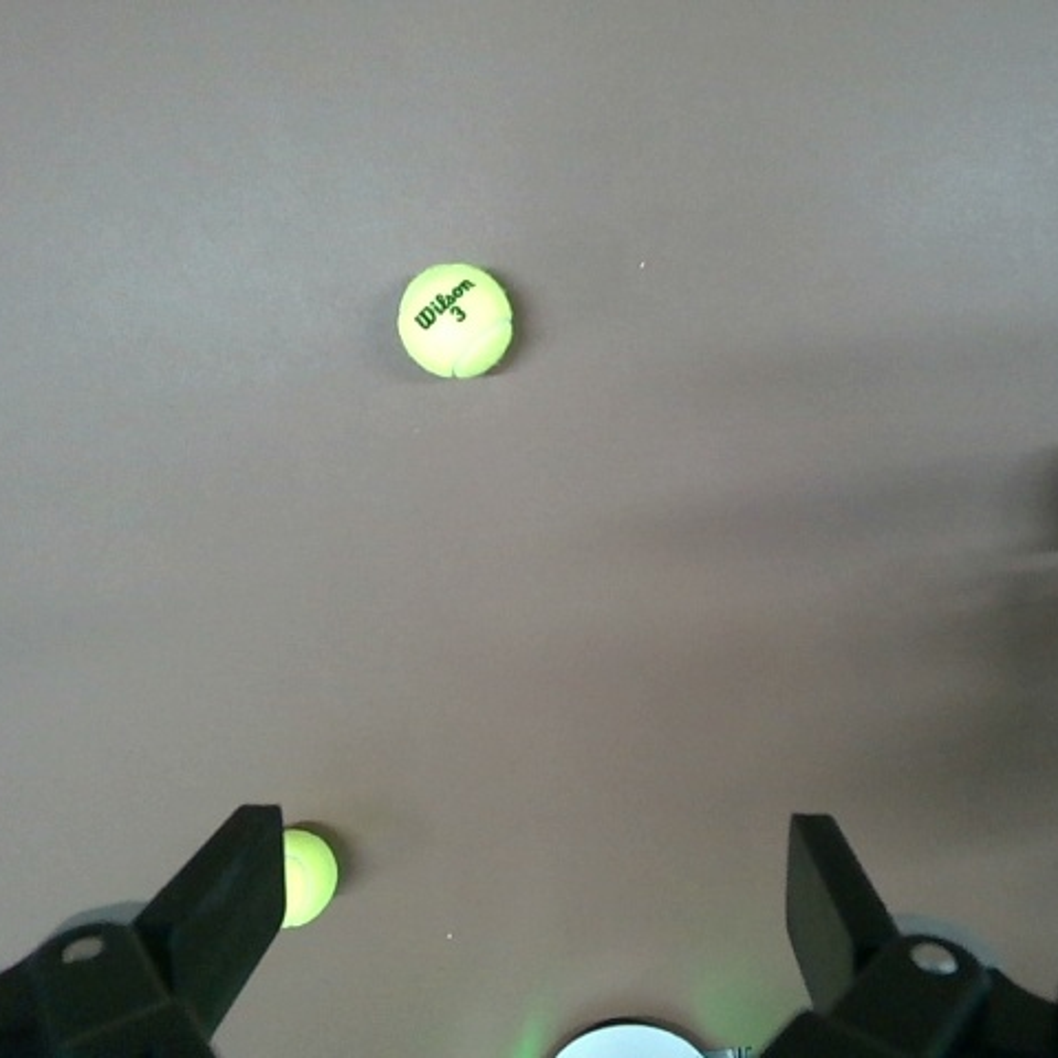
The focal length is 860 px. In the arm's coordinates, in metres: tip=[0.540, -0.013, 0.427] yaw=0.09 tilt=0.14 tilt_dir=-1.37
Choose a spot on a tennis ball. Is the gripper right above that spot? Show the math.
Tennis ball: at (455, 309)
Where the gripper would land: (566, 489)
Error right in the picture ≈ -0.062 m
Error up in the picture ≈ 0.117 m
Picture right, in the arm's axes = (cos(yaw), sin(yaw)) = (cos(0.09), sin(0.09)) = (0.996, 0.090)
Picture up, in the arm's axes = (-sin(yaw), cos(yaw)) = (-0.090, 0.996)
Move = error right · picture right + error up · picture up = -0.062 · (0.996, 0.090) + 0.117 · (-0.090, 0.996) = (-0.072, 0.111) m
Target = tip + move = (0.540, -0.013) + (-0.072, 0.111) = (0.468, 0.098) m
Distance to move = √((-0.072)² + 0.111²) = 0.132 m
Lined up (within 0.02 m)? 0.132 ≥ 0.02, so no
